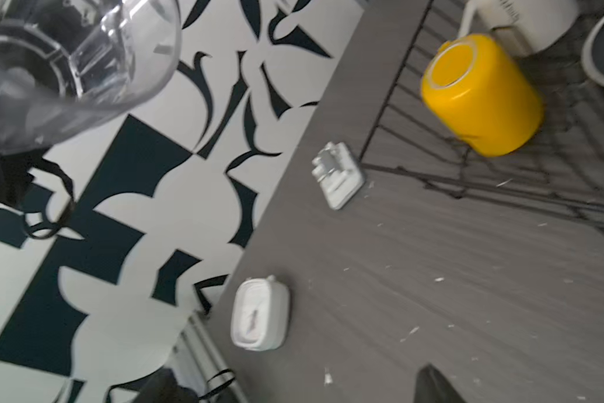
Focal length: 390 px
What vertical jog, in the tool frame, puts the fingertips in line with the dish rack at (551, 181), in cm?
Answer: Move the gripper 10.0 centimetres down.
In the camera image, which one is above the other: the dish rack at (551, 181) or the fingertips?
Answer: In the camera image, the dish rack at (551, 181) is above the fingertips.
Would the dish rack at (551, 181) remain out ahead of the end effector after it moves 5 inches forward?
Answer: yes
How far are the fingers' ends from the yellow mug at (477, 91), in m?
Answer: Close to 0.327 metres.
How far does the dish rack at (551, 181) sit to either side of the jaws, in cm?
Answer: Should be 25.1 centimetres right.
